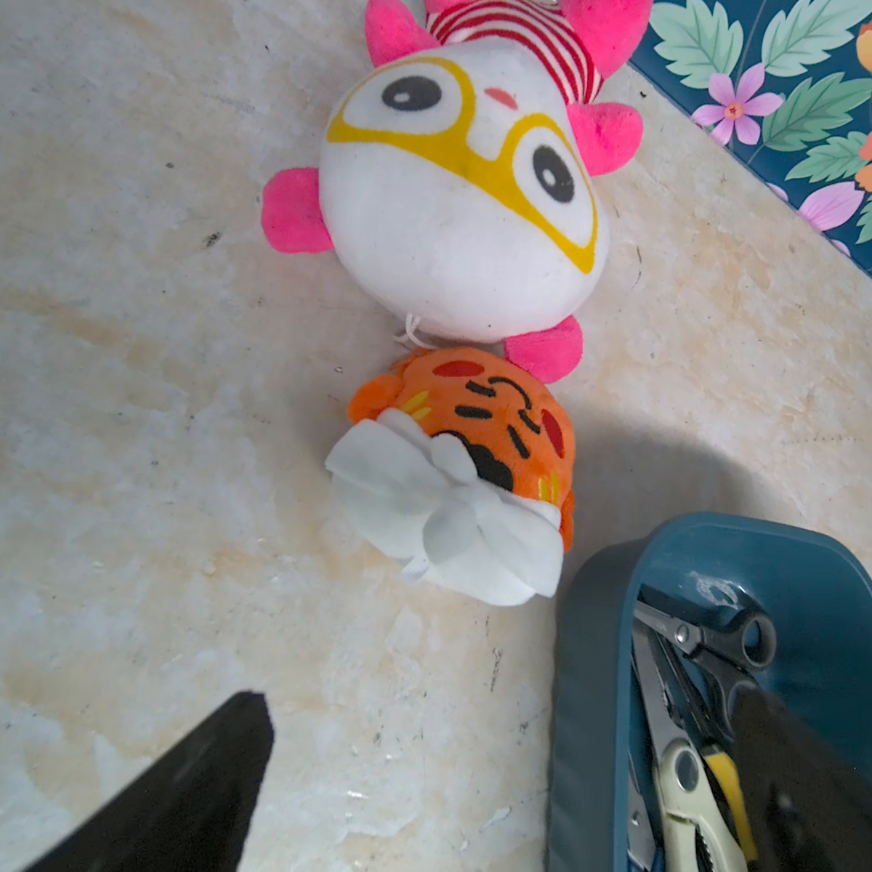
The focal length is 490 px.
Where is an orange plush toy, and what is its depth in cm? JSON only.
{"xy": [452, 461], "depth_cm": 16.1}
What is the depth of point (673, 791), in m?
0.210
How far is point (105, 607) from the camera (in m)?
0.167
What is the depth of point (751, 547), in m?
0.234
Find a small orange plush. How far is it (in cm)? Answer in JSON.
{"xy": [466, 394], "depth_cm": 18.2}
